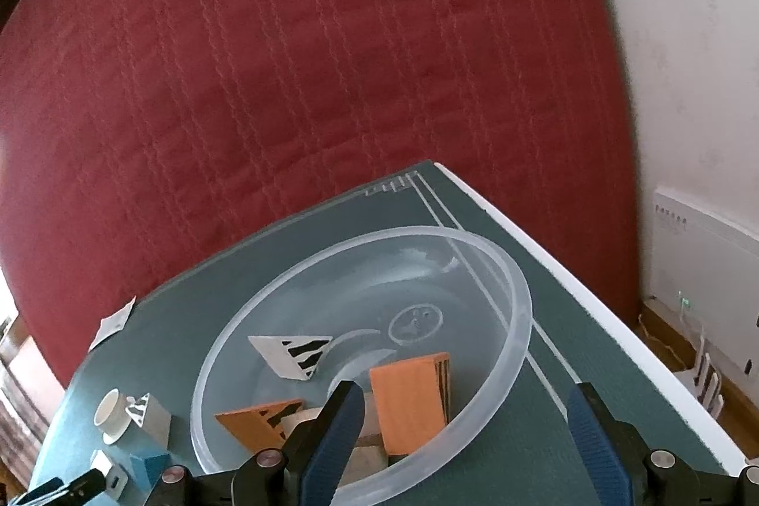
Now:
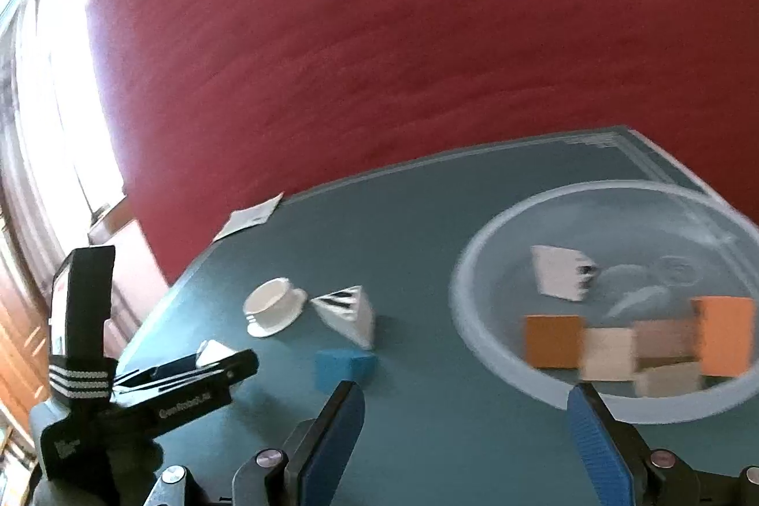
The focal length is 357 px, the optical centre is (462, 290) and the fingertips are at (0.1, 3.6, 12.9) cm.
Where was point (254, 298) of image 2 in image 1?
[100, 409]
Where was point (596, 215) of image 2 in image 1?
[329, 287]
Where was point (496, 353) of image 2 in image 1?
[202, 454]
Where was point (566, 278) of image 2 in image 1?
[286, 362]
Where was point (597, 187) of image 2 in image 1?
[332, 253]
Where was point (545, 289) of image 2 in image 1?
[280, 374]
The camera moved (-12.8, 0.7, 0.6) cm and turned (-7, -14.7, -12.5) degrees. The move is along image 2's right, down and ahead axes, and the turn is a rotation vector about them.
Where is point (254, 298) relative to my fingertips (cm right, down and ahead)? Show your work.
In image 1: (100, 409)
Lens distortion: too large to triangulate
Depth by eye ~ 30.3 cm
Right of the camera ~ -20.1 cm
Down from the camera ~ 0.7 cm
Offset = (right, down, depth) - fingertips = (-20.1, 0.7, 30.3) - (0.1, 3.6, 12.9) = (-20.2, -2.9, 17.4) cm
Between the fingers? no
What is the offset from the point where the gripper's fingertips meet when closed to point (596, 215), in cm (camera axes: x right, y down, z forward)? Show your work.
In image 1: (329, 287)
Lens distortion: too large to triangulate
Depth by eye ~ 28.2 cm
Right of the camera ~ 11.4 cm
Down from the camera ~ -6.3 cm
Offset = (right, down, depth) - fingertips = (11.4, -6.3, 28.2) - (0.1, 3.6, 12.9) = (11.3, -9.9, 15.3) cm
Between the fingers? no
